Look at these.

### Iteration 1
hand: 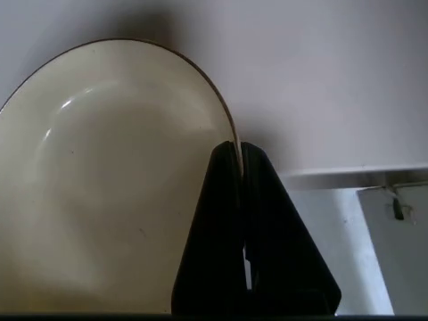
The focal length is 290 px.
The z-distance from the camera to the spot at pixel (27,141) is 17.7 cm.

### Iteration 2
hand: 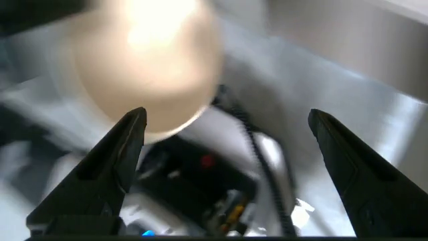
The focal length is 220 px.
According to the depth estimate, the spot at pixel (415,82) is 44.5 cm from the camera.
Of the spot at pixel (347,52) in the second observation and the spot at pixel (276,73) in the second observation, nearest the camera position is the spot at pixel (347,52) in the second observation.
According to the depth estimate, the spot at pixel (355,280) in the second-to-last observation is 53.6 cm from the camera.
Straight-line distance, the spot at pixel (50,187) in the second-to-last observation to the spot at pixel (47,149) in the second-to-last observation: 2.4 cm.
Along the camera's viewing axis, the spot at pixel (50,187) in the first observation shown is 17.5 cm out.
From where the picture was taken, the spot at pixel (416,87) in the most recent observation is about 44.6 cm away.
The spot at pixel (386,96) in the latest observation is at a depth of 61.3 cm.
